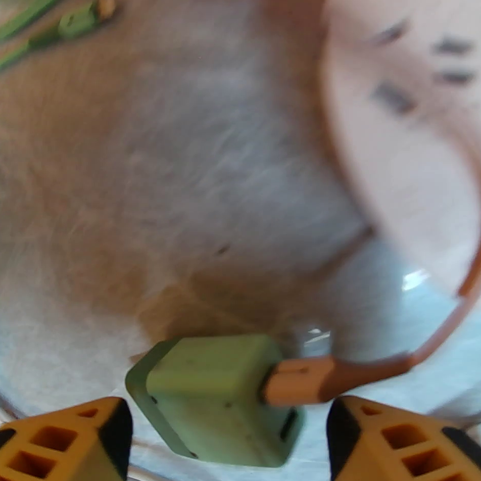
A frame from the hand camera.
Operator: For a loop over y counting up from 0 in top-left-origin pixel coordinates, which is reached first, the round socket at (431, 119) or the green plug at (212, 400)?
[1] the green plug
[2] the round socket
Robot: [2] the round socket
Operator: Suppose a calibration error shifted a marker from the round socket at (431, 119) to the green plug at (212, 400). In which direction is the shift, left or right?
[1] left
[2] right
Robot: [1] left
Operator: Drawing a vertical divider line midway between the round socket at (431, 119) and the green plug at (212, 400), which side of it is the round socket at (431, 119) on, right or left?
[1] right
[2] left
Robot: [1] right
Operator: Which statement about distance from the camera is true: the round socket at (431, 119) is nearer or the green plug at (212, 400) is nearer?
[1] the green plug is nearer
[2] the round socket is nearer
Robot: [2] the round socket is nearer
